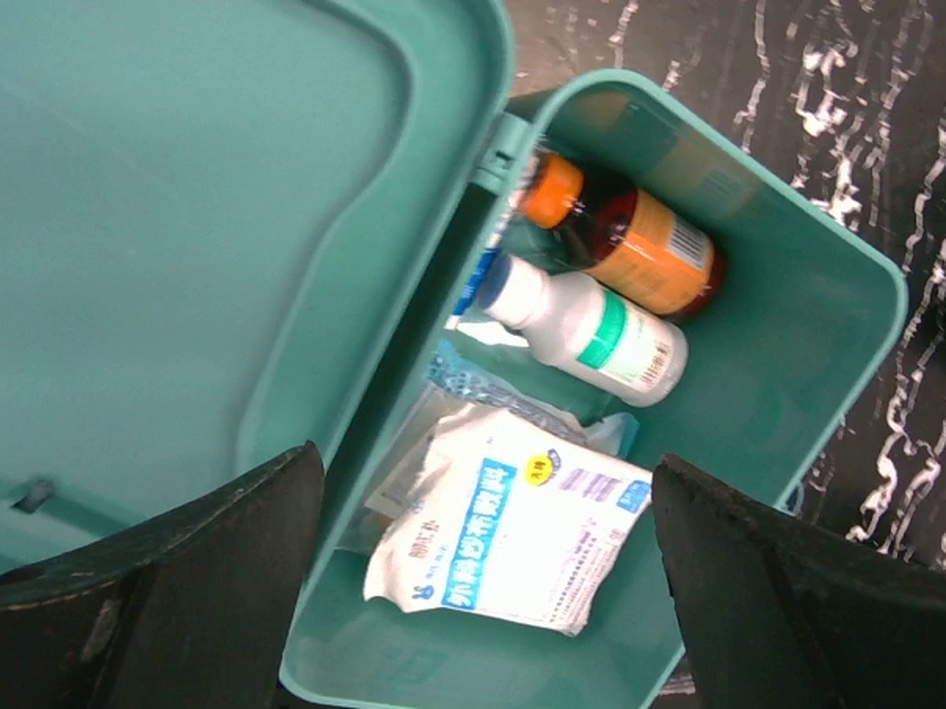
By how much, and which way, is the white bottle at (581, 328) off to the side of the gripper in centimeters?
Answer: right: 3.9 centimeters
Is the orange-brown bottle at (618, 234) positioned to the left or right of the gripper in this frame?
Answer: right
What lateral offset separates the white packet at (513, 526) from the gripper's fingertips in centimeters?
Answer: right: 1.1 centimeters
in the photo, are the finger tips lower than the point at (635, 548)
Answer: no
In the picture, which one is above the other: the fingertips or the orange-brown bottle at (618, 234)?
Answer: the orange-brown bottle at (618, 234)
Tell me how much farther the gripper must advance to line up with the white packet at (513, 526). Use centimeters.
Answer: ~3.7 centimeters
